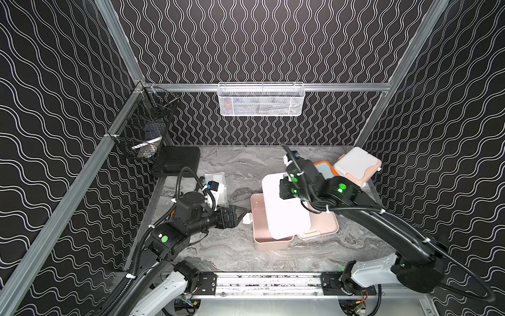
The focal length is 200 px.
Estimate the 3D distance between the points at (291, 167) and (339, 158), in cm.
57.9
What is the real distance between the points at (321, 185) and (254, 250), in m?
0.490
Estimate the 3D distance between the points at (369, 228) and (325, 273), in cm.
44.6
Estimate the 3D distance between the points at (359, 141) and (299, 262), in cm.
82.1
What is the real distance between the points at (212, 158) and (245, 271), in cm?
63.6
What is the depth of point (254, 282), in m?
0.775
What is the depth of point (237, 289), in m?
0.752
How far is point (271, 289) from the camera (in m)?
0.751
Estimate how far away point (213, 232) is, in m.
0.891
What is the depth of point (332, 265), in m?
0.811
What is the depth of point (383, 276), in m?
0.528
